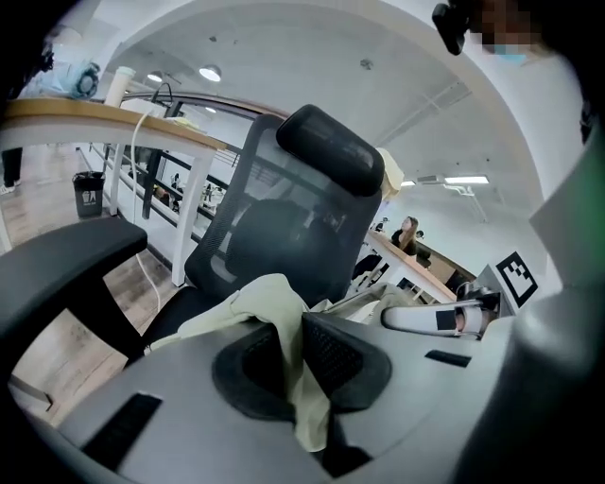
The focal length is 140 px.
Now determine: pixel (427, 224) or pixel (404, 155), which is farther from the camera?
A: pixel (427, 224)
B: pixel (404, 155)
-> A
Compute the depth of pixel (423, 284) in camera coordinates.
A: 46.7 centimeters
B: 100.0 centimeters
-> A
Tell me which of pixel (265, 137) and pixel (411, 147) sits nearer to the lens.
A: pixel (411, 147)
B: pixel (265, 137)
-> B
What is the depth value of pixel (305, 132)?
A: 33.4 centimeters
B: 15.6 centimeters
-> A
Check: pixel (301, 221) nearer than 22 centimeters to camera?
A: Yes
B: No
-> B
Measure the straight-line distance from pixel (411, 147) to pixel (265, 137).
A: 1189.5 centimeters
B: 470.9 centimeters
C: 748.4 centimeters
-> B
